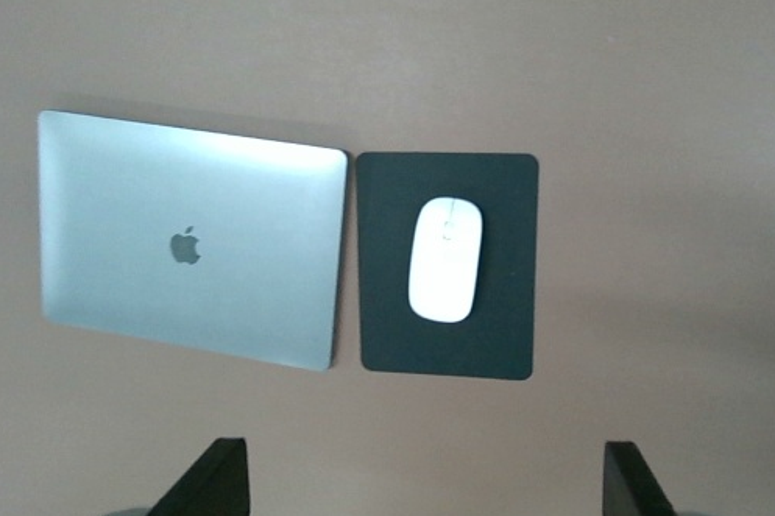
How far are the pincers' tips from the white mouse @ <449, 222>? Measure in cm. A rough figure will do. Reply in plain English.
The white mouse @ <449, 222> is located 36 centimeters from the end effector's fingertips.
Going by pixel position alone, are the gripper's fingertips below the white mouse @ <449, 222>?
Yes.
